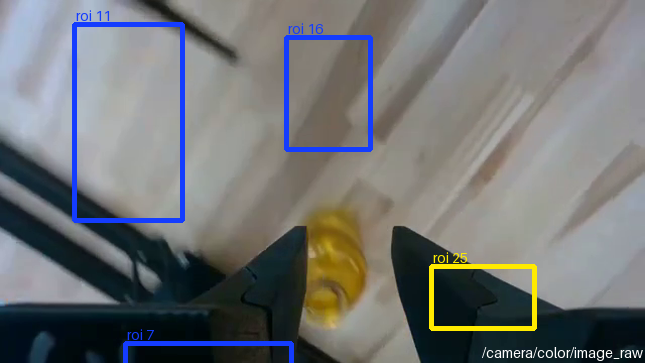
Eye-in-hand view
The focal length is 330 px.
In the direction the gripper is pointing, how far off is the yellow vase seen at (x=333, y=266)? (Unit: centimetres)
13.0
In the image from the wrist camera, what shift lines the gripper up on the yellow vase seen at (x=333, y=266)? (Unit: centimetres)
left 0.4, then down 9.8
